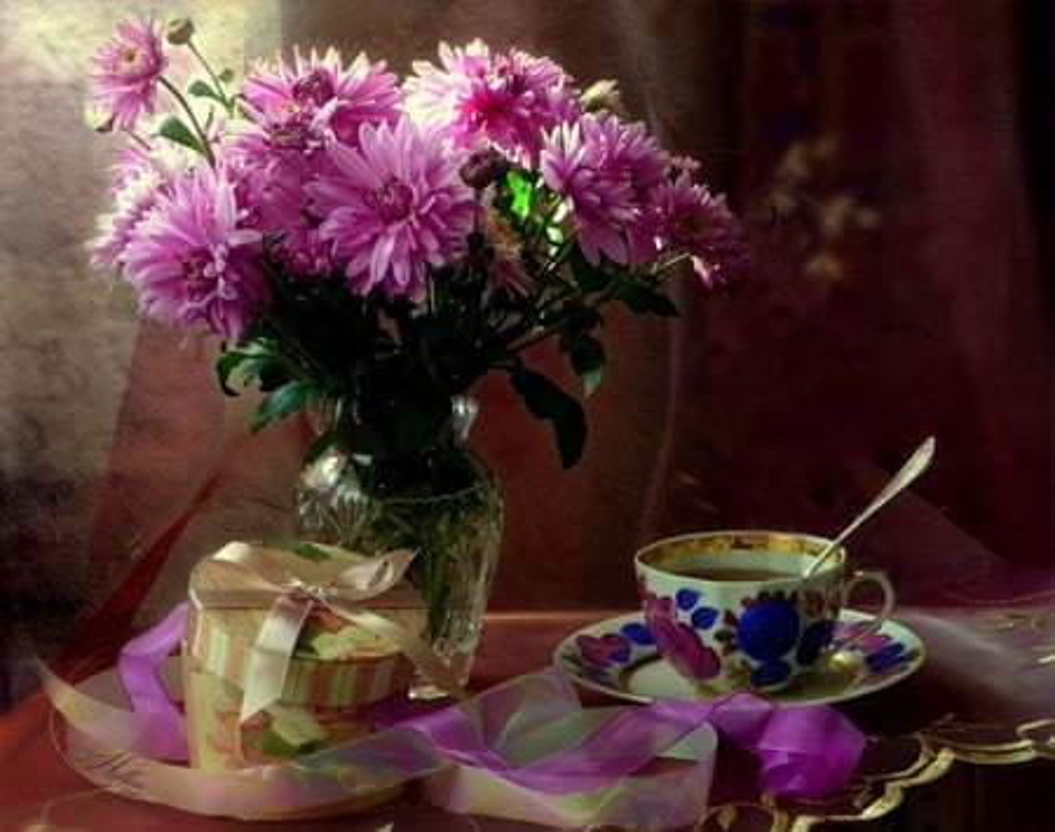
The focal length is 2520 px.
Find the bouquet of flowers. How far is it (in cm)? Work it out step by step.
Position in the image: (395, 226)
Endpoints: (113, 188), (742, 273)
Size in the image = √((742 − 113)² + (273 − 188)²) = 635 px
Actual size ≈ 24.8 cm
Depth = focal length × actual size / size in the image = 2520 × 24.8 / 635 = 98.4 cm
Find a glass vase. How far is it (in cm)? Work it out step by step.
Position in the image: (420, 528)
Endpoints: (336, 446), (486, 608)
Size in the image = √((486 − 336)² + (608 − 446)²) = 221 px
Actual size ≈ 9.0 cm
Depth = focal length × actual size / size in the image = 2520 × 9.0 / 221 = 102.6 cm
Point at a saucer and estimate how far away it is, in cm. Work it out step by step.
Position in the image: (652, 676)
Endpoints: (554, 662), (920, 662)
Size in the image = 920 − 554 = 366 px
Actual size ≈ 15.5 cm
Depth = focal length × actual size / size in the image = 2520 × 15.5 / 366 = 106.7 cm
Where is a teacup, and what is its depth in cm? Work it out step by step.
Position in the image: (749, 605)
Endpoints: (643, 605), (892, 608)
Size in the image = √((892 − 643)² + (608 − 605)²) = 249 px
Actual size ≈ 10.1 cm
Depth = focal length × actual size / size in the image = 2520 × 10.1 / 249 = 102.2 cm
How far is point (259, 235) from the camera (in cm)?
94.5
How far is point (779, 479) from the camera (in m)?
1.277
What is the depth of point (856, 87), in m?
1.254
